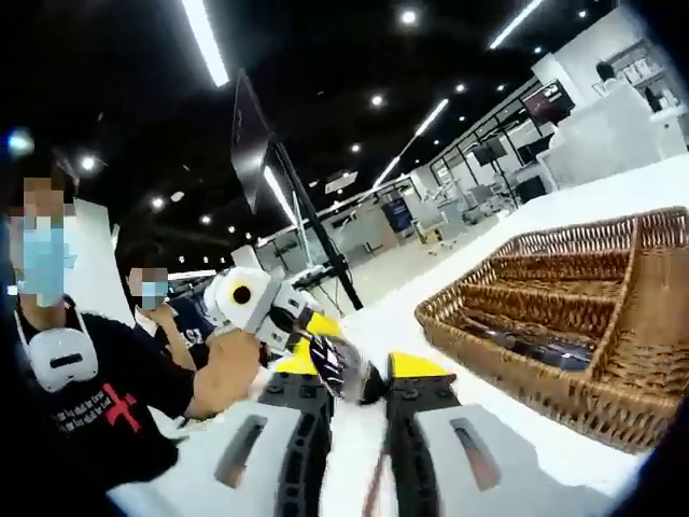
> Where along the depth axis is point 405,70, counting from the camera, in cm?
Maybe 261 cm.
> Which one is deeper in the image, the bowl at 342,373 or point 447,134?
Point 447,134 is further away.
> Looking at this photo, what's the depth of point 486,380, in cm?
Approximately 16 cm.
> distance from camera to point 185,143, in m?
1.93 m, roughly.
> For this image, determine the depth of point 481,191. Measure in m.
Depth: 4.65 m.
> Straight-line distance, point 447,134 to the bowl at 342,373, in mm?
Best guess: 6259 mm.
